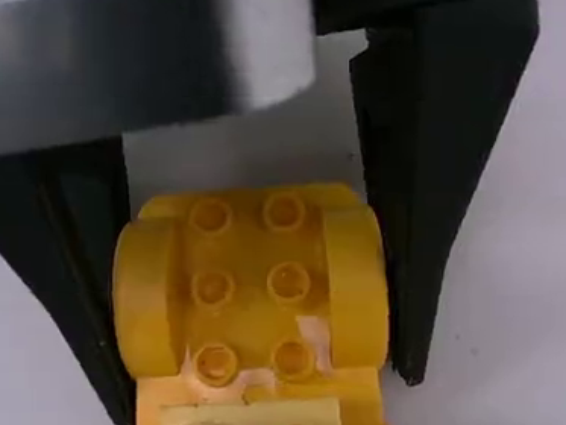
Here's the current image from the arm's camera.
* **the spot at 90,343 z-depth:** 117 millimetres.
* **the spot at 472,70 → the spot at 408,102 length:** 11 millimetres.
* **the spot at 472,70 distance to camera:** 90 millimetres.
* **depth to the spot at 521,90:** 163 millimetres.
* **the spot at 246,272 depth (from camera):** 110 millimetres.
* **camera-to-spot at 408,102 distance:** 97 millimetres.
